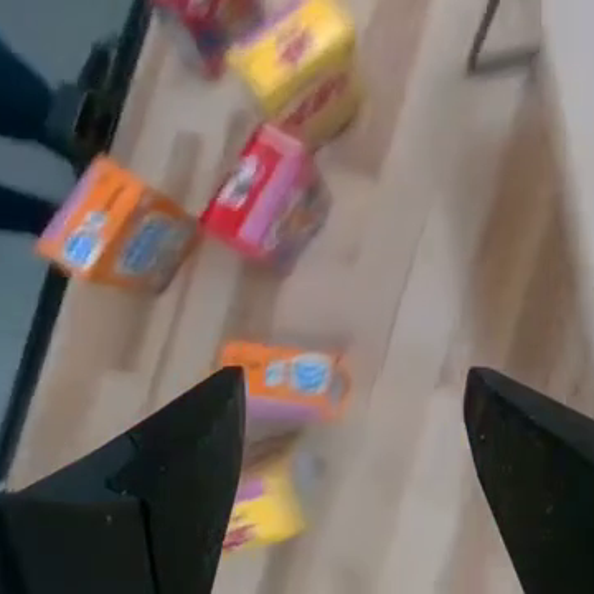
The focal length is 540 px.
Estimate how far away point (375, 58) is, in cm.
43.3
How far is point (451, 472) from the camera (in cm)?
40.7
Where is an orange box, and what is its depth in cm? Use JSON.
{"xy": [296, 378], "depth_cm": 29.6}
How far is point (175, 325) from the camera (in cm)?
44.3
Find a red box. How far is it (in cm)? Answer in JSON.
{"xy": [266, 208], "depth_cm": 31.3}
